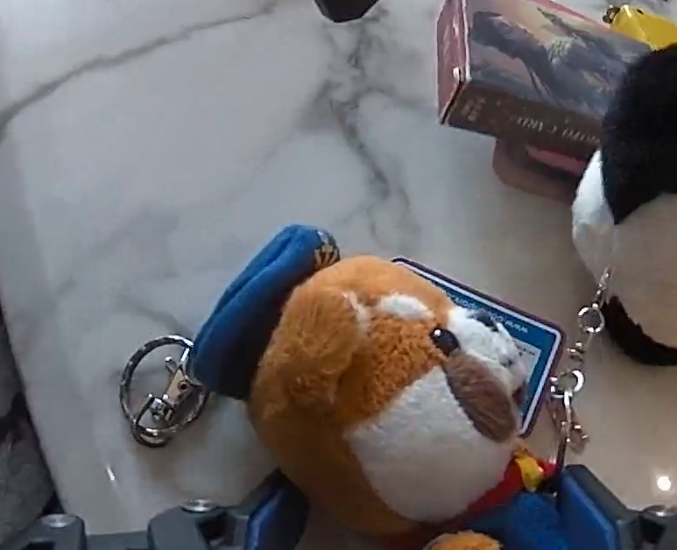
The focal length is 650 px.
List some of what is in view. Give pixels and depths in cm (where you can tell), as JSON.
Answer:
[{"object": "blue card", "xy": [538, 353]}, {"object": "marble table", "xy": [166, 155], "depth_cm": 21.4}, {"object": "brown-and-white dog plush", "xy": [394, 400], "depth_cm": 11.1}]

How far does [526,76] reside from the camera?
0.205 meters

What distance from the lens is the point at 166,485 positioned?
16.2 centimetres

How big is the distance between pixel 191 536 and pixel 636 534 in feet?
0.217

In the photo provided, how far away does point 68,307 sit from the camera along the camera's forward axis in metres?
0.181

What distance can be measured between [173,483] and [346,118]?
142 millimetres

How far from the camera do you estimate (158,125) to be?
219 millimetres

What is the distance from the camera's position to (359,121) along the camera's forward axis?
0.239 m

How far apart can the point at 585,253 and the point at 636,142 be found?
0.134 feet

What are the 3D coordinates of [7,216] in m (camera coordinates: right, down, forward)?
(-0.107, -0.020, 0.191)

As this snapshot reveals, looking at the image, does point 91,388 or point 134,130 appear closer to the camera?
point 91,388

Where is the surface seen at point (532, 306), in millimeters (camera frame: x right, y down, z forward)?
(65, 10, 213)

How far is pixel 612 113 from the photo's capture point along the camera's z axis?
6.60 inches

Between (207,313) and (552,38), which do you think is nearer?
(207,313)

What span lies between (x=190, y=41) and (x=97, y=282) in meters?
0.109

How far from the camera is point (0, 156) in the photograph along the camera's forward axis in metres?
0.202

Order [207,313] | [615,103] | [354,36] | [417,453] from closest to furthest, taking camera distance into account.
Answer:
[417,453]
[615,103]
[207,313]
[354,36]

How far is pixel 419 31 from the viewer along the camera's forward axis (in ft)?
0.899
